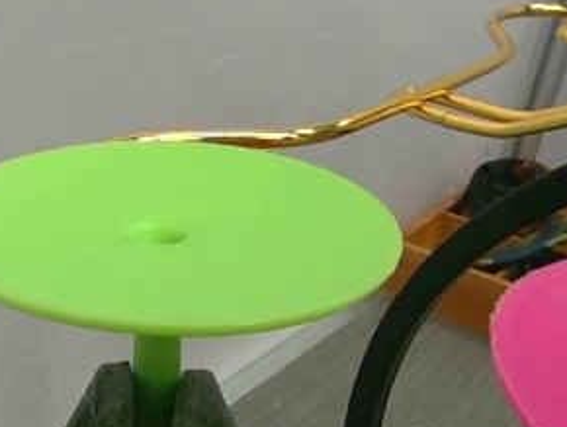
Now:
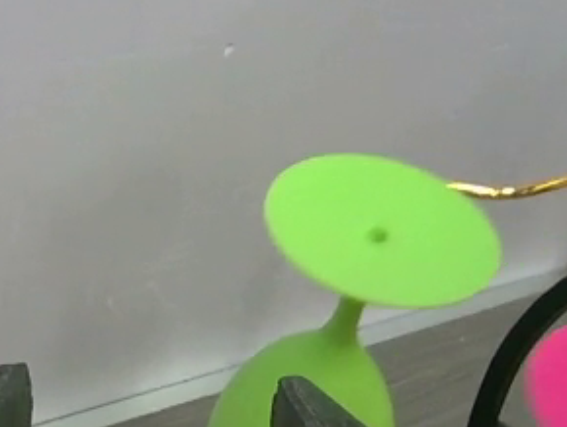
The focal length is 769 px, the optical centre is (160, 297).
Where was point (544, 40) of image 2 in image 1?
[266, 44]
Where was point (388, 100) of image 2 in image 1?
[114, 136]
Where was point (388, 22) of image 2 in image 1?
[85, 34]
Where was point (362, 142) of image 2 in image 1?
hidden
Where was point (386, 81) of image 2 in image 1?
[104, 111]
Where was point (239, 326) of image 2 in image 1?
out of view
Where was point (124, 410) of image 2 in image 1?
out of view
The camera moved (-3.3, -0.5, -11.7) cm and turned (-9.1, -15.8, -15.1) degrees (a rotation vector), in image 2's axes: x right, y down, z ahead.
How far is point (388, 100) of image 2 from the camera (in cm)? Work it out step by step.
Same point in image 1: (114, 136)
Lens distortion: small
With the camera's turn undone = (114, 136) rotated by (9.1, 15.8, 15.1) degrees = (395, 19)
Disparity in y = 19 - 100 = -81 px
Pixels from centre = 19 - 297 = -278 px
Depth = (focal length * move down - pixels from centre * move ahead) / disparity = (769 * (-0.5) - (-278) * (-11.7)) / (-81) = (-384.5 - 3252.6) / (-81) = -3637.1 / (-81) = 44.9 cm
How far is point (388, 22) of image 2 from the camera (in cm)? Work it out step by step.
Same point in image 1: (85, 34)
Lens distortion: small
With the camera's turn undone = (85, 34) rotated by (9.1, 15.8, 15.1) degrees = (395, -102)
Disparity in y = -102 - 22 = -124 px
Pixels from centre = -102 - 297 = -399 px
Depth = (focal length * move down - pixels from centre * move ahead) / disparity = (769 * (-0.5) - (-399) * (-11.7)) / (-124) = (-384.5 - 4668.3) / (-124) = -5052.8 / (-124) = 40.7 cm
